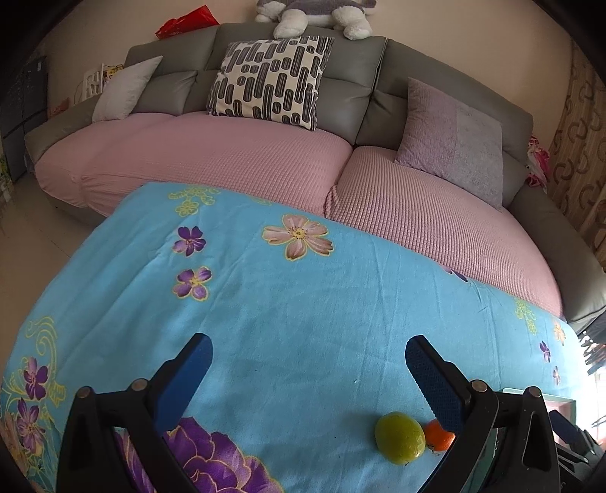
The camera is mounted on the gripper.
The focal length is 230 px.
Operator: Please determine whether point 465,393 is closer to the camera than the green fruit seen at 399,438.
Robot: Yes
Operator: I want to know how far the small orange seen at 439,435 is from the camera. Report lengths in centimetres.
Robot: About 13.9 cm
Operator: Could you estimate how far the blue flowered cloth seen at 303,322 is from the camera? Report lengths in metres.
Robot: About 0.222 m
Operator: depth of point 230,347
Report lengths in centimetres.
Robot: About 19.1 cm
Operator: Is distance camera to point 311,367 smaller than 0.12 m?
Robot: No
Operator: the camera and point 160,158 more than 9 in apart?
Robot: Yes
